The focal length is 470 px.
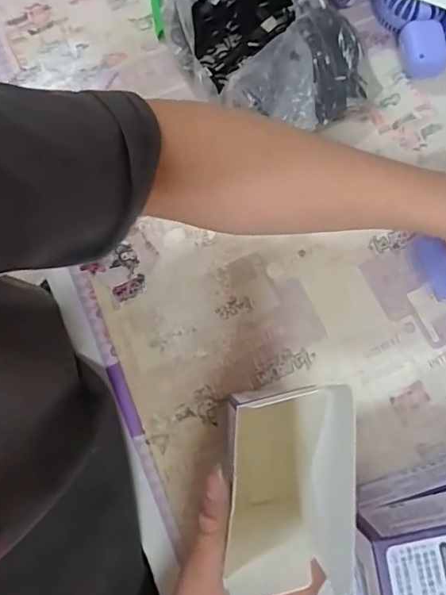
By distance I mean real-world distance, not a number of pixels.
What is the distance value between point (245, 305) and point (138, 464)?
0.14m

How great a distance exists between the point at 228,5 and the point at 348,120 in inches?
6.61

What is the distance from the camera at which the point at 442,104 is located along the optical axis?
0.43 metres

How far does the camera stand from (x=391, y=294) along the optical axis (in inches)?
15.85

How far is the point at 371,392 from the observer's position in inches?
15.32

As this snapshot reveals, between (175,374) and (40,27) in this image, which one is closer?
(175,374)

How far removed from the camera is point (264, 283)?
0.41 meters

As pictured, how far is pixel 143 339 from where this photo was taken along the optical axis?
40.4 cm

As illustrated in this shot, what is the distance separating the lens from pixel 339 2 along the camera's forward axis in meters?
0.42

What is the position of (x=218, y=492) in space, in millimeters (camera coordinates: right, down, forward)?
(0, 109, 302)

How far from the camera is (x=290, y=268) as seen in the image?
1.342 feet

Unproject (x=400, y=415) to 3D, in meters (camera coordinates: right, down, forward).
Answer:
(0.142, 0.088, 0.386)

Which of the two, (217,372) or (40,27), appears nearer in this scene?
(217,372)

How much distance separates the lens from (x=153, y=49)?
1.474ft

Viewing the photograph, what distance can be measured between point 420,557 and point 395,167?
9.14 inches

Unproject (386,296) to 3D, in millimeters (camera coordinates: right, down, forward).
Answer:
(143, -4, 403)

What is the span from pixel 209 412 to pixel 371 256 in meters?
0.19

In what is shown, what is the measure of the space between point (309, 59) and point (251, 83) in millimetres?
78

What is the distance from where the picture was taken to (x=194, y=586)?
0.971ft

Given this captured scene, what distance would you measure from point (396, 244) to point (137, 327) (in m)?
0.23
